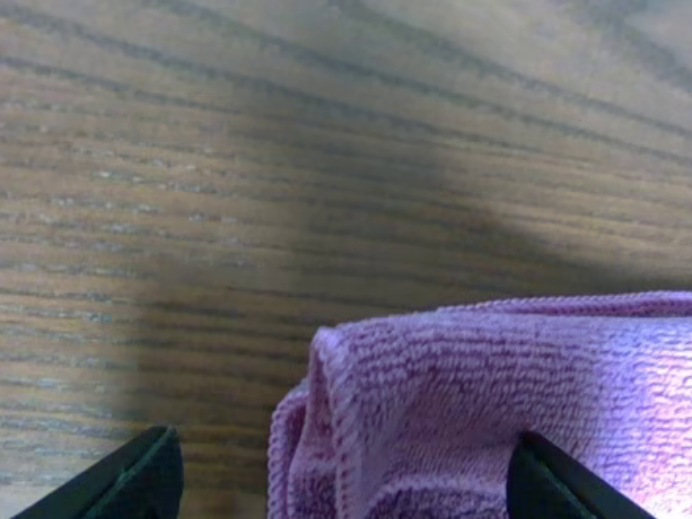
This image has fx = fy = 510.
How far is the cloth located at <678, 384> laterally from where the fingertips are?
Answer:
7.5 centimetres right
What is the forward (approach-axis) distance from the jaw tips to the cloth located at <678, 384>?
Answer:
1.9 centimetres
